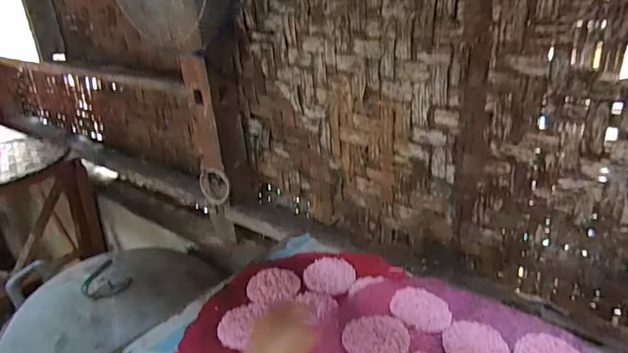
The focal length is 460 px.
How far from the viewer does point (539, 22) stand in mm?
641

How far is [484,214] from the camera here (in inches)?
32.19

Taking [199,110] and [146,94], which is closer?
[199,110]

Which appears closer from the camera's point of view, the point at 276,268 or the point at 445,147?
the point at 276,268

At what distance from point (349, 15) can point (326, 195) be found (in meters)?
0.40

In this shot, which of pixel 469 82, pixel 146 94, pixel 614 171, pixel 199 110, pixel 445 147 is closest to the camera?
pixel 614 171

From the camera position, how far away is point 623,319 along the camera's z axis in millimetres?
740

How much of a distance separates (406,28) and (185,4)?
47.8cm

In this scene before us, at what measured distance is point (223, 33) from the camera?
38.92 inches

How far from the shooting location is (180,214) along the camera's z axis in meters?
1.34

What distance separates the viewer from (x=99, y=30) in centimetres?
138.1

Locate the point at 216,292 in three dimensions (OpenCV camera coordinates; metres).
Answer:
(-0.151, 0.180, 0.708)

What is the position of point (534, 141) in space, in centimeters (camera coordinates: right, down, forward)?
(33.8, -5.4, 70.5)

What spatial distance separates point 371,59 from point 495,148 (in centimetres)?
26.4

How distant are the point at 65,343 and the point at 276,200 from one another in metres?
0.57

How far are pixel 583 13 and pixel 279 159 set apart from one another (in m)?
0.67

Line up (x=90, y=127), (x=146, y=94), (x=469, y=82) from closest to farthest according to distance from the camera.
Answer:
(x=469, y=82), (x=146, y=94), (x=90, y=127)

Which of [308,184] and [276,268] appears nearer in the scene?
[276,268]

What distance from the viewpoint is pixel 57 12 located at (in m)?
1.46

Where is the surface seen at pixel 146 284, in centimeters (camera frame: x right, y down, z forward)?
(-36.2, 23.3, 98.5)

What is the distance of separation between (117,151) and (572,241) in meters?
1.36

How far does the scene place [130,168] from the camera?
146.6cm

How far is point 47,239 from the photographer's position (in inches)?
59.37
